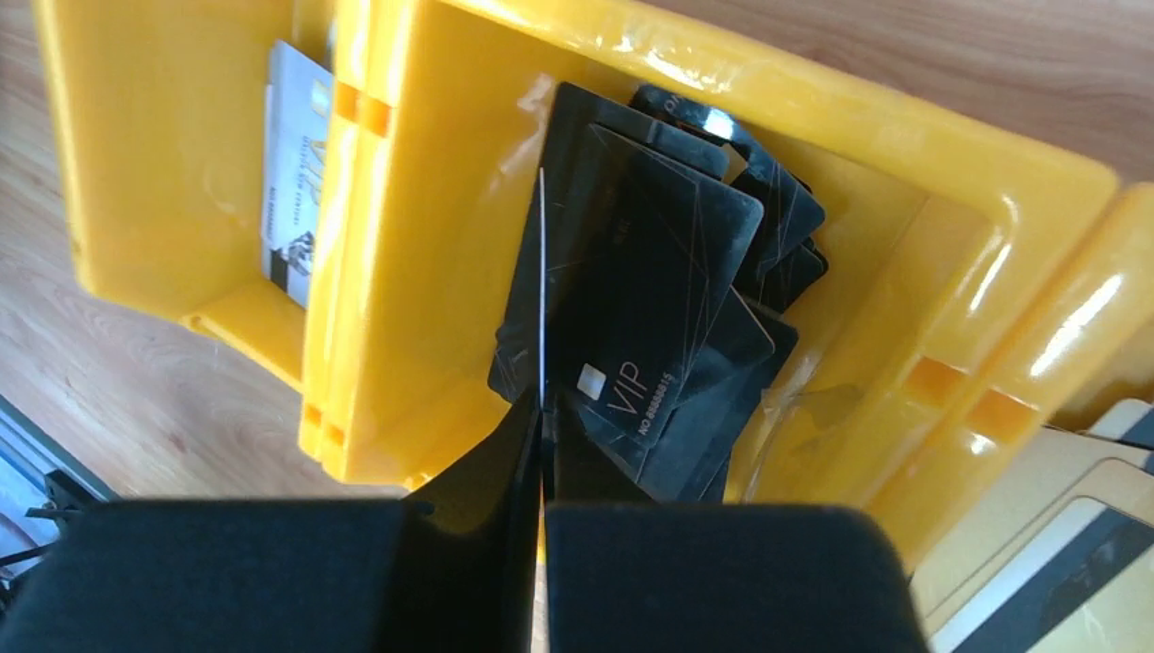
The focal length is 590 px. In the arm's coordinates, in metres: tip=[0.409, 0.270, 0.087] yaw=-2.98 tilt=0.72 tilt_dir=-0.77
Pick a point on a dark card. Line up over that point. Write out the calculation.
Dark card: pixel (583, 109)
Where the gripper would land: (603, 357)
Offset right in the picture ~ -0.006 m
Offset up in the picture ~ 0.071 m
Picture right, in the arm's axes = (cos(yaw), sin(yaw)) = (cos(-2.98), sin(-2.98)) = (-0.987, -0.161)
Picture up, in the arm's axes = (-sin(yaw), cos(yaw)) = (0.161, -0.987)
Move = offset right * picture right + offset up * picture up = -0.006 * (-0.987, -0.161) + 0.071 * (0.161, -0.987) = (0.017, -0.069) m
Goal = tip + move = (0.409, 0.270) + (0.017, -0.069) = (0.426, 0.201) m
Distance to move = sqrt(0.017**2 + (-0.069)**2) = 0.071 m
Lined up already (within 0.02 m)? 0.071 >= 0.02, so no
